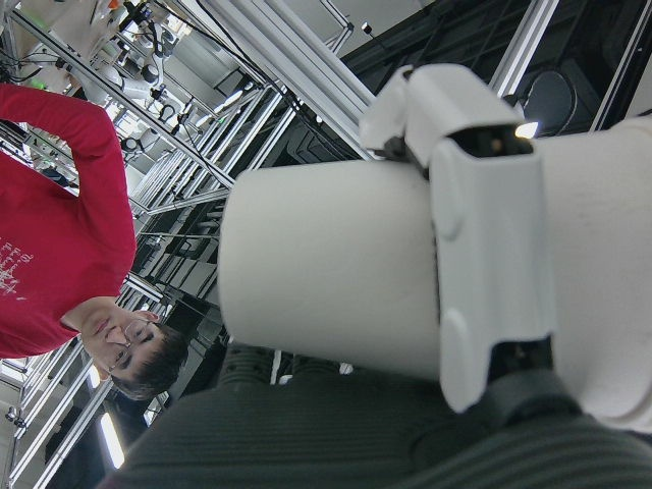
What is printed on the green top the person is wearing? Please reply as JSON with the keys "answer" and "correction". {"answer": "some white lettering and a white graphic", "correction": "the top is red, not green"}
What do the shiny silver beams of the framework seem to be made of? Metal, probably aluminium
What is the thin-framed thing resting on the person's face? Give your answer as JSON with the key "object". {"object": "a pair of glasses"}
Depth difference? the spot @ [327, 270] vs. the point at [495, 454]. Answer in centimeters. 3.3 cm
